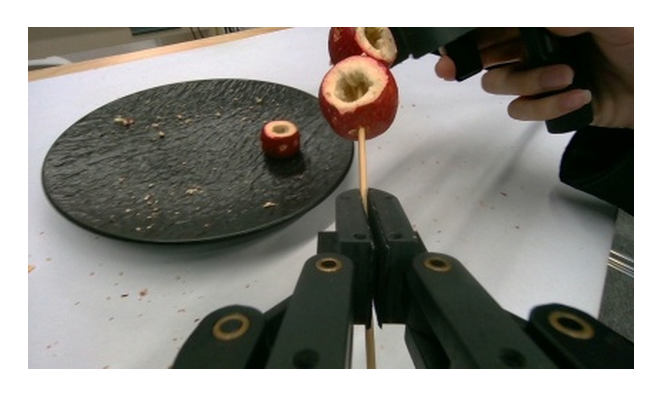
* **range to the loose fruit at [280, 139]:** 22.7 cm
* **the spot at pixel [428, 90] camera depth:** 38.0 cm
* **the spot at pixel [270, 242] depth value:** 19.0 cm
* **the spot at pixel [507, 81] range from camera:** 20.6 cm
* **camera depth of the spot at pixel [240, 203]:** 19.5 cm
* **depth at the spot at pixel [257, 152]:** 24.4 cm
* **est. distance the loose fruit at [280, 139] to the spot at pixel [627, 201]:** 24.8 cm
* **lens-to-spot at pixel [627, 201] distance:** 21.4 cm
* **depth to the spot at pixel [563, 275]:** 18.7 cm
